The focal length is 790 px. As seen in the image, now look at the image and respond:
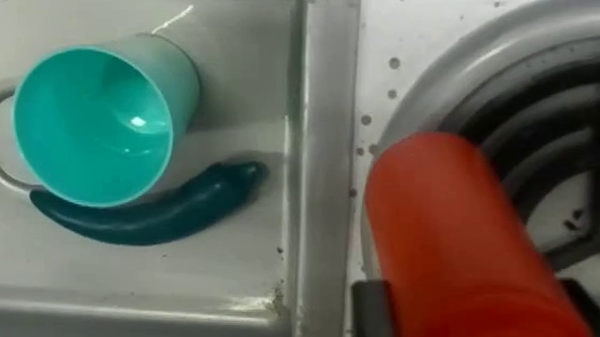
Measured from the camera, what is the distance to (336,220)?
0.773 ft

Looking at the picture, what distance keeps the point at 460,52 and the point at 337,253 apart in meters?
0.069

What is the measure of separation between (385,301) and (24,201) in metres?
0.220

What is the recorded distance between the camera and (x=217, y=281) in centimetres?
32.4

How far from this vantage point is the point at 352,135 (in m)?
0.230

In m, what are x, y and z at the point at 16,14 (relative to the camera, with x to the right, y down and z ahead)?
(-0.105, -0.057, 0.310)

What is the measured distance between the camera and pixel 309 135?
22.9 centimetres

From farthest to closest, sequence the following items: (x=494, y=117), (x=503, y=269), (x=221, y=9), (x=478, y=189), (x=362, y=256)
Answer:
(x=221, y=9) > (x=362, y=256) > (x=494, y=117) > (x=478, y=189) > (x=503, y=269)

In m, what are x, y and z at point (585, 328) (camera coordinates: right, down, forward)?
(0.050, 0.028, 0.136)

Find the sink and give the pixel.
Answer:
(329, 71)

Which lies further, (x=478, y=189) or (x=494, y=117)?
(x=494, y=117)

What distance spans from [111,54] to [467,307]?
144 mm

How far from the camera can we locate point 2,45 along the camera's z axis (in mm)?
313

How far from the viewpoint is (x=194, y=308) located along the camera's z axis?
0.330 m

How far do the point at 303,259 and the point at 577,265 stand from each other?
3.20 inches

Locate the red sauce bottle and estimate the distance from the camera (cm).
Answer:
[452, 255], 14.8 cm

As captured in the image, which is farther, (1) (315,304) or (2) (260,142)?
(2) (260,142)

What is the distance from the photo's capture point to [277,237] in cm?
31.4

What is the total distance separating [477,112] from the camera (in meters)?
0.210

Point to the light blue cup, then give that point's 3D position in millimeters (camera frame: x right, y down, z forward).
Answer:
(96, 125), at (-63, -13, 255)

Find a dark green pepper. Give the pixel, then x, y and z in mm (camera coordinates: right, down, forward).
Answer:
(167,219), at (-50, 20, 303)
